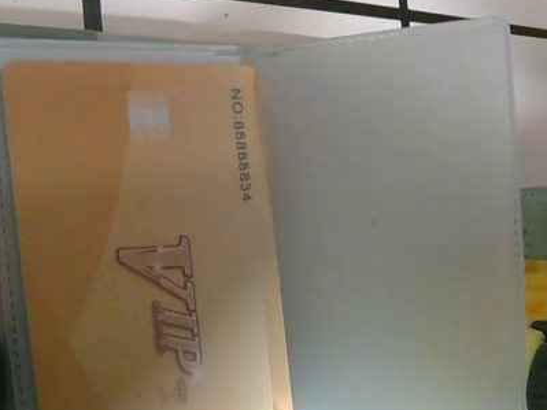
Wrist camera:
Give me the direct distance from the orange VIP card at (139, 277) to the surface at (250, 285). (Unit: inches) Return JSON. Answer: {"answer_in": 1.0}
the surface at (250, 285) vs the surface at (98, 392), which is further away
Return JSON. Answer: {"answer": "surface at (250, 285)"}
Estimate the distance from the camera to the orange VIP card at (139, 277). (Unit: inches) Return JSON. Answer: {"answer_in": 4.1}
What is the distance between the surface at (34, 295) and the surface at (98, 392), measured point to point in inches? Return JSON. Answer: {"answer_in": 0.8}
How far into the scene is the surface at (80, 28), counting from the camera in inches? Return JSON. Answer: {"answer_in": 4.4}
